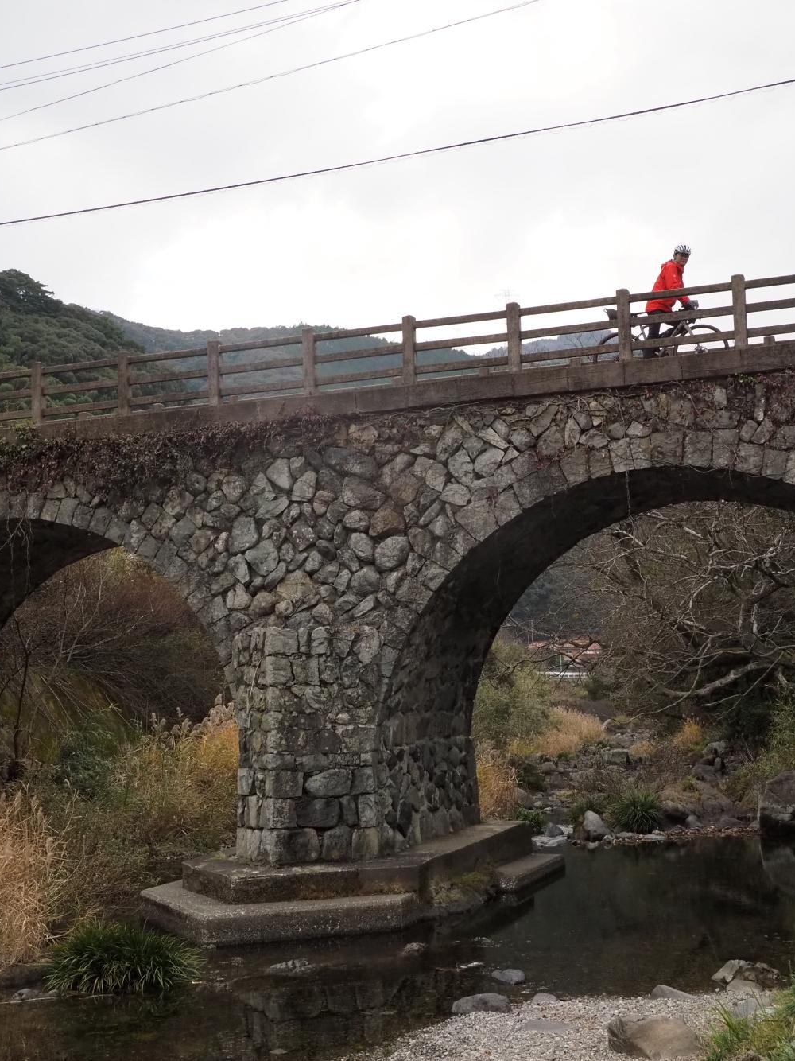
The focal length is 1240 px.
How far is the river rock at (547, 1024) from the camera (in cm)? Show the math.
Edge pixels: (520, 1025), (570, 1026)
Real size ≈ 34.6 cm
Size in the image = √((570 − 520)² + (1026 − 1025)²) = 50 px
Distance from the camera = focal length × real size ÷ size in the image = 1240 × 34.6 ÷ 50 = 858.1 cm
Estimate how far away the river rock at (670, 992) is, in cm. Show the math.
Edge pixels: (650, 995), (692, 997)
Real size ≈ 31.9 cm
Size in the image = √((692 − 650)² + (997 − 995)²) = 42 px
Distance from the camera = focal length × real size ÷ size in the image = 1240 × 31.9 ÷ 42 = 941.8 cm
